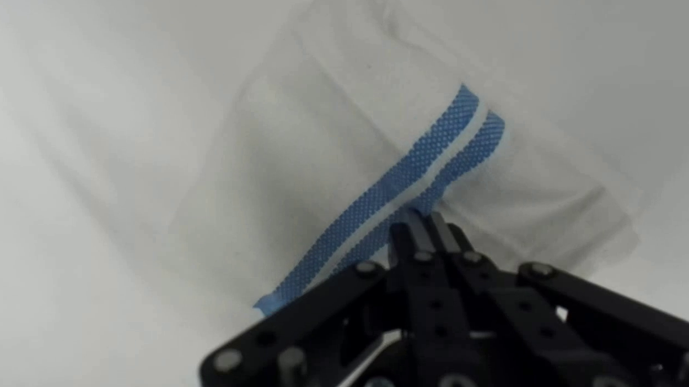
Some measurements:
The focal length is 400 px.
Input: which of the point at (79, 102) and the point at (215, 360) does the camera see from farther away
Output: point at (79, 102)
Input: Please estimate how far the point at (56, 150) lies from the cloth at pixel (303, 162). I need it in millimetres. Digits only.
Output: 121
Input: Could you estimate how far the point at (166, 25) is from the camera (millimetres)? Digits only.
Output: 172
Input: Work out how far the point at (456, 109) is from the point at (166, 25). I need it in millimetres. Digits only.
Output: 125
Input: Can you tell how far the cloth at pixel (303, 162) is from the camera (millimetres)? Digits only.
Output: 166
